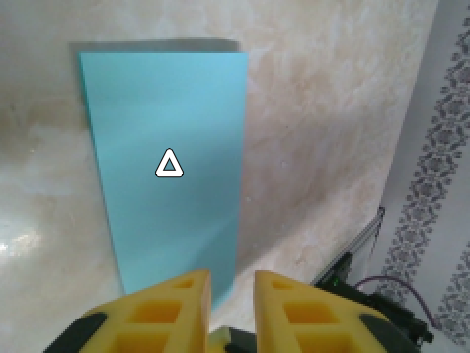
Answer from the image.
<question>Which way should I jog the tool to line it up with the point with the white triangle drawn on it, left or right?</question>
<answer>left</answer>
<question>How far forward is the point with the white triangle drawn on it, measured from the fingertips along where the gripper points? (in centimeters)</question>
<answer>8.1 cm</answer>
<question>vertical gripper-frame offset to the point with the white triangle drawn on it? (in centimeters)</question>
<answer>up by 0.9 cm</answer>
